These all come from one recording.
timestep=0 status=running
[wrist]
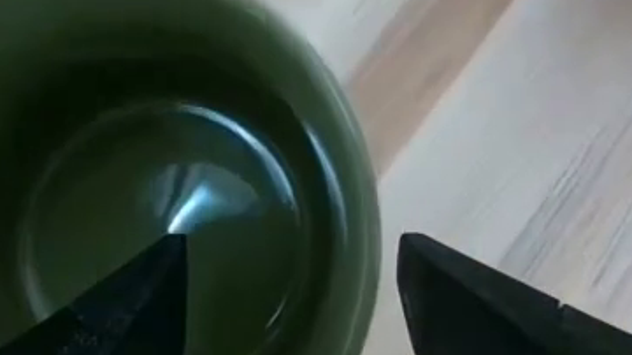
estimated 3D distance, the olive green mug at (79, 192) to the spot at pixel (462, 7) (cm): 13.8
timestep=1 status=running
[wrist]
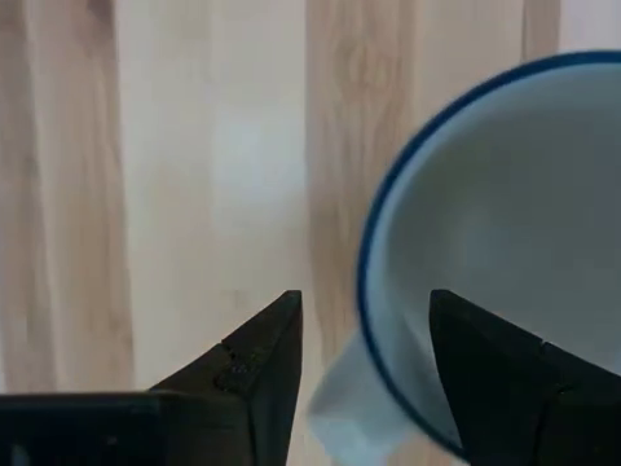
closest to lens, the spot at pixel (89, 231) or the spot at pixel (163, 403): spot at pixel (163, 403)
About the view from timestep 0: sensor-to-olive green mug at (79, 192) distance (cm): 14.3
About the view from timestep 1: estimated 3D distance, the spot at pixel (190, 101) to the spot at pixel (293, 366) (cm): 12.9
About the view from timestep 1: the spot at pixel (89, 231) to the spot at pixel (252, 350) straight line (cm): 14.5
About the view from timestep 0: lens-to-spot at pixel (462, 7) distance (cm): 19.7
